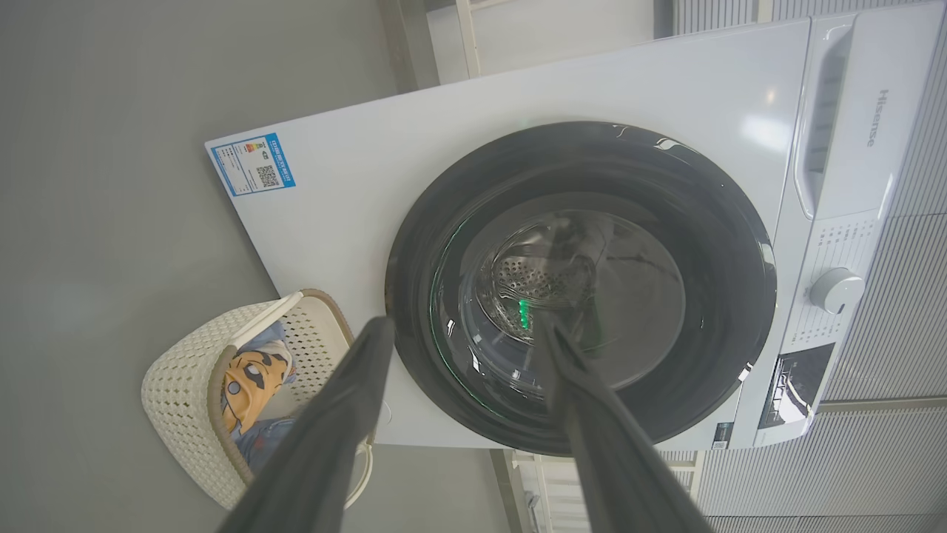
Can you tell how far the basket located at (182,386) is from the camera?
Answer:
36.1 cm.
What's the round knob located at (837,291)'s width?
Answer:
5.2 cm.
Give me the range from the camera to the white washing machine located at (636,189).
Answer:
39.4 cm.
